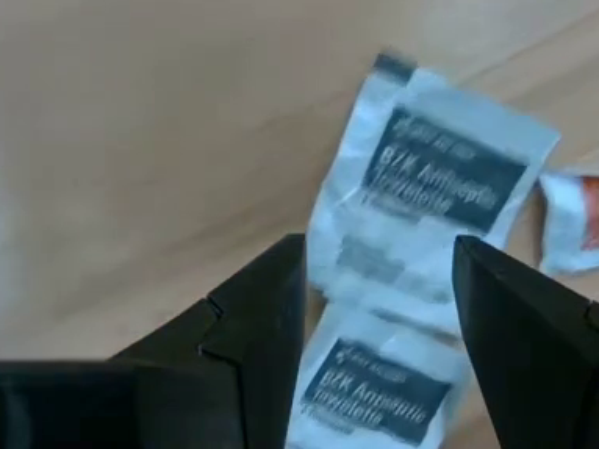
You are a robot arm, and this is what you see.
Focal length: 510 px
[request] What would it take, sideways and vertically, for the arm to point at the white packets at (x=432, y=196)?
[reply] 1.4 centimeters right; 0.9 centimeters up
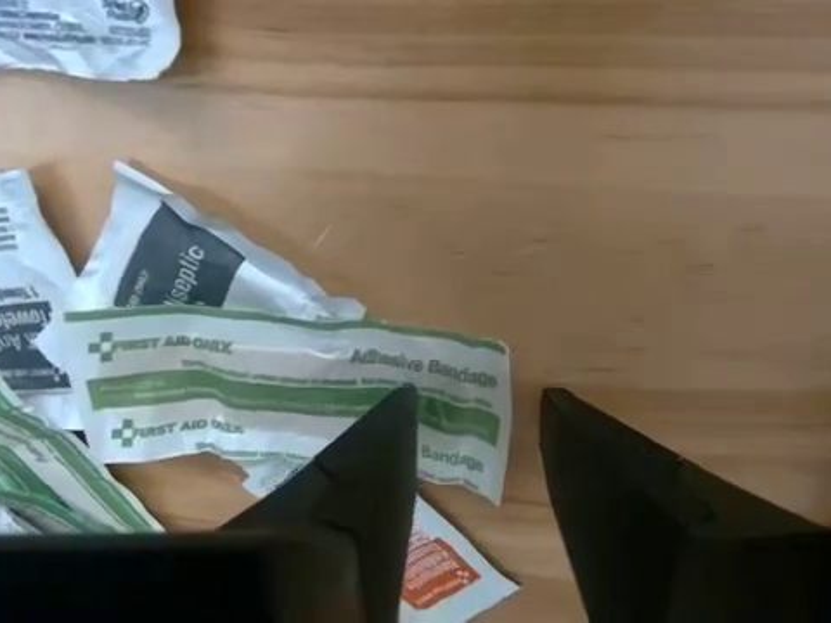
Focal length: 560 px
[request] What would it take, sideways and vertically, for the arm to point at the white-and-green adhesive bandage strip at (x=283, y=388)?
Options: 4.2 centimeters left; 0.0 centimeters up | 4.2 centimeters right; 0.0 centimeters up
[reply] 4.2 centimeters left; 0.0 centimeters up
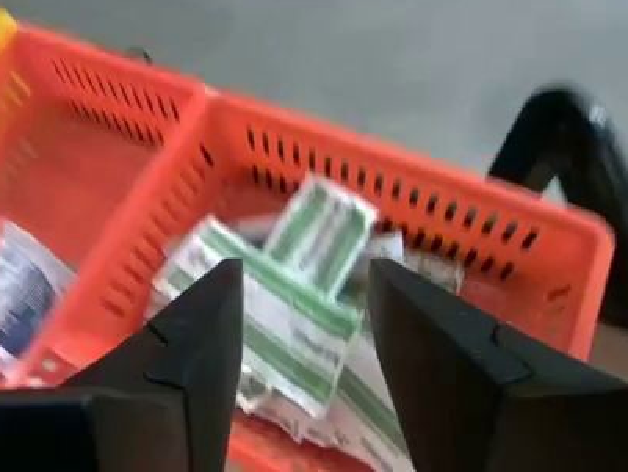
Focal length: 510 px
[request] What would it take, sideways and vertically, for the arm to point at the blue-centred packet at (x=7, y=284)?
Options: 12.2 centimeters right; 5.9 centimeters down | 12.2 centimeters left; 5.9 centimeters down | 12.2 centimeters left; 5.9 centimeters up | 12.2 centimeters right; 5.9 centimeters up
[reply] 12.2 centimeters left; 5.9 centimeters down
